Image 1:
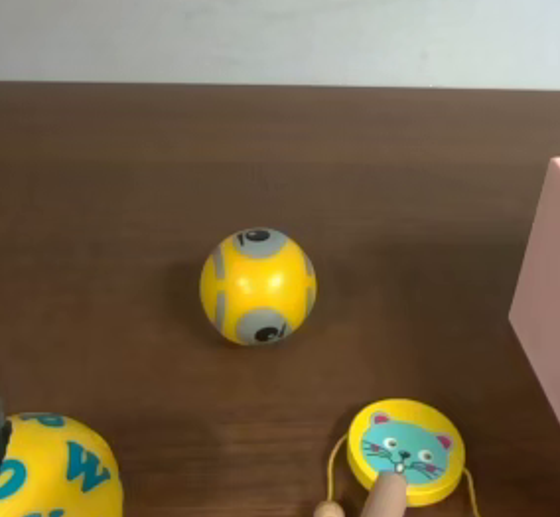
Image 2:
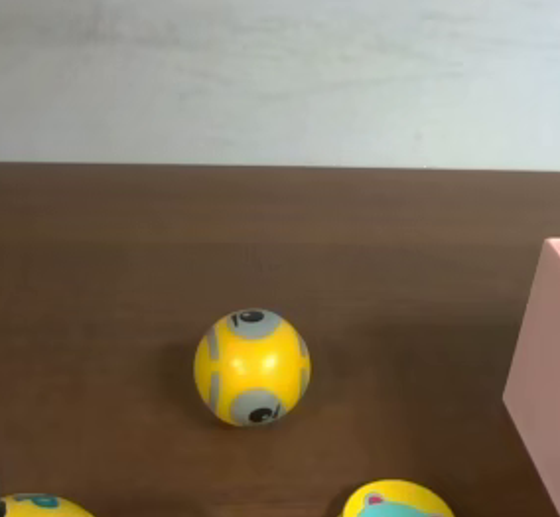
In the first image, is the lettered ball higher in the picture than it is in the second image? yes
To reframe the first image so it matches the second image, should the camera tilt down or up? up
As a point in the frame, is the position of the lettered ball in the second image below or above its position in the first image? below
